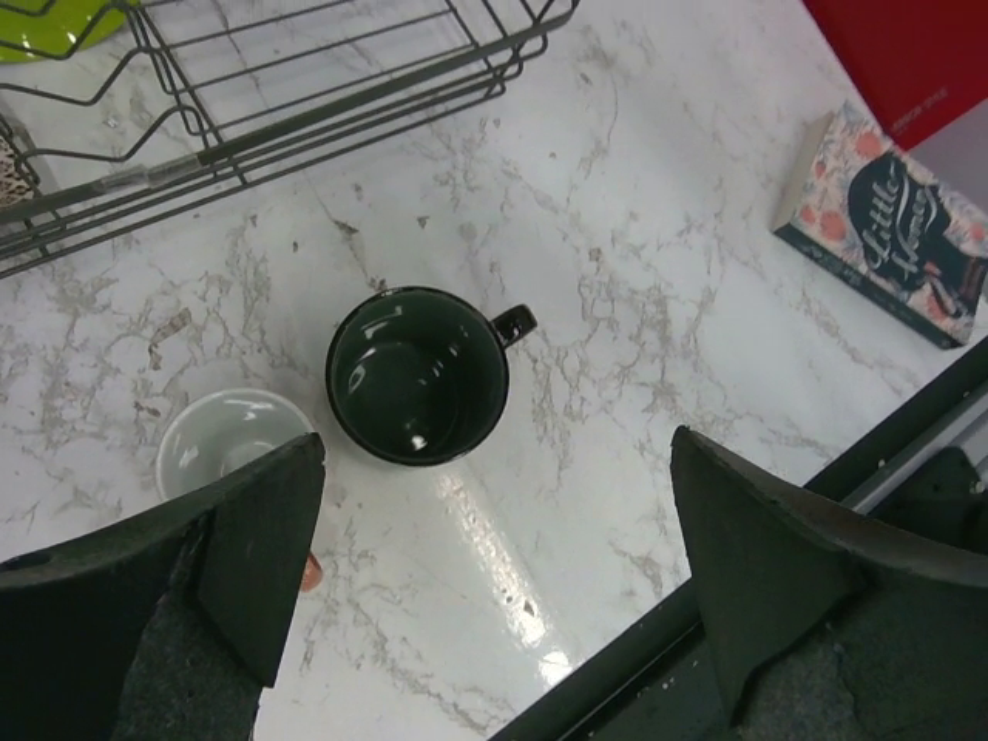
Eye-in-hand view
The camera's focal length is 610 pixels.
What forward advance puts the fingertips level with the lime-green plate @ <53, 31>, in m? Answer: About 0.278 m.
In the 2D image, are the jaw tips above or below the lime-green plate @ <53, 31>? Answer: Below.
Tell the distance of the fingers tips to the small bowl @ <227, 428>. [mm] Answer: About 185 mm.
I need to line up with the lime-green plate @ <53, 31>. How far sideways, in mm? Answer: Left: 248 mm.
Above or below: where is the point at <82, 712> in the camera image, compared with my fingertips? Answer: Below.
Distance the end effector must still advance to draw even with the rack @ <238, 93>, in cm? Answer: About 30.8 cm.
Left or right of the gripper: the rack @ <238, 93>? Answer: Left.
